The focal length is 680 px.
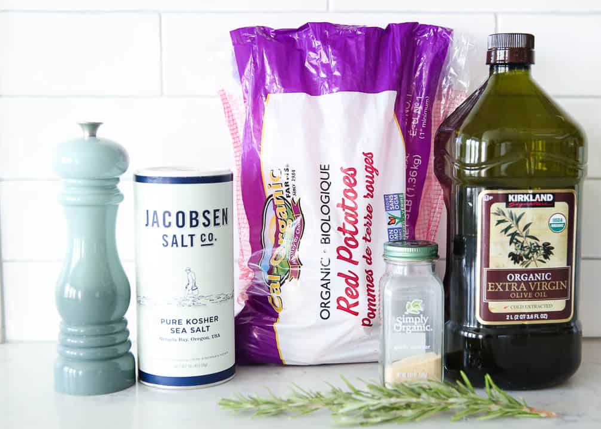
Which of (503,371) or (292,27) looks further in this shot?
(292,27)

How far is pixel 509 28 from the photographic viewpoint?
897 millimetres

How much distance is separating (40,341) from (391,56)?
0.60 m

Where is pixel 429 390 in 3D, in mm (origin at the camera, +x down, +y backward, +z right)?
(166, -640, 121)

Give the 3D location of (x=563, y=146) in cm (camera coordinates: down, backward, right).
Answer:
(-7, -71, 28)

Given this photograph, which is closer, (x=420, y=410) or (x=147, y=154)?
(x=420, y=410)

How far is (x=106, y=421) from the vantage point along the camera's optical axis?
0.66 meters

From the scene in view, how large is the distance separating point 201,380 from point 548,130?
0.45 metres

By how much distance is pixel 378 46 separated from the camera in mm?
811

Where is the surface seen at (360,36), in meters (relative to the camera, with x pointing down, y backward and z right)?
(-0.21, -0.81, 0.07)

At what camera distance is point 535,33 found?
899mm

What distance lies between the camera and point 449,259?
79cm

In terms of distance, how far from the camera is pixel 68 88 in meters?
0.91

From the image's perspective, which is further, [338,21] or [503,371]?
[338,21]

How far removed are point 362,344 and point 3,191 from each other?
1.70 feet

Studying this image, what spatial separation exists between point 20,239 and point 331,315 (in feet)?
1.45

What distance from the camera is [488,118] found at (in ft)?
2.32

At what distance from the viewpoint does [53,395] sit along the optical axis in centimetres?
73

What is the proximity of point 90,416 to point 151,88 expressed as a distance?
0.43m

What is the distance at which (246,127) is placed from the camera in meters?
0.82

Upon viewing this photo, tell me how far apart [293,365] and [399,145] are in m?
0.29
